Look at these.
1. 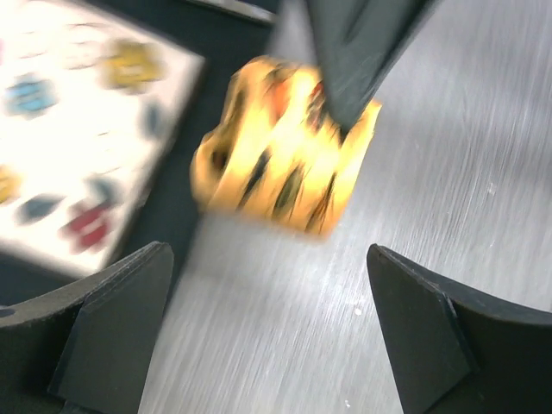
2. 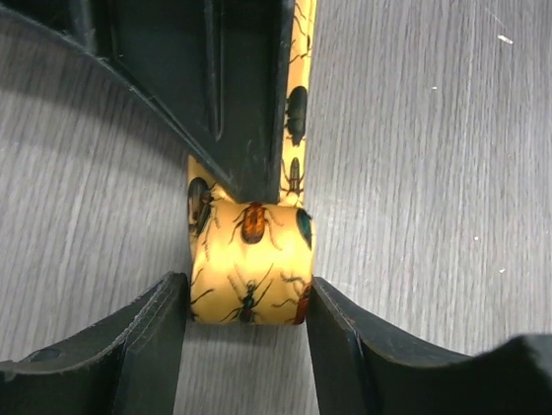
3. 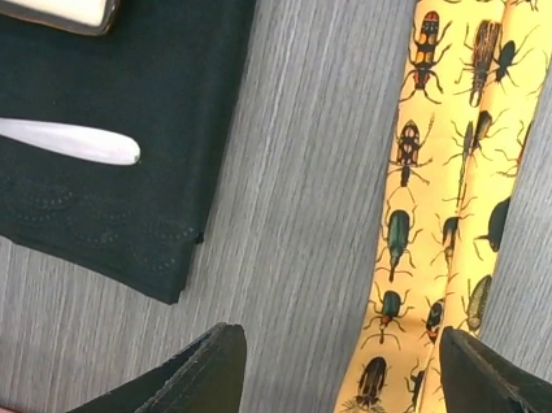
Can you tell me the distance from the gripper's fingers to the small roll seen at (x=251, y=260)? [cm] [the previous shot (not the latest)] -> About 3.5 cm
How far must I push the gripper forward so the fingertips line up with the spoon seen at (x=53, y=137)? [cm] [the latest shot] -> About 13.4 cm
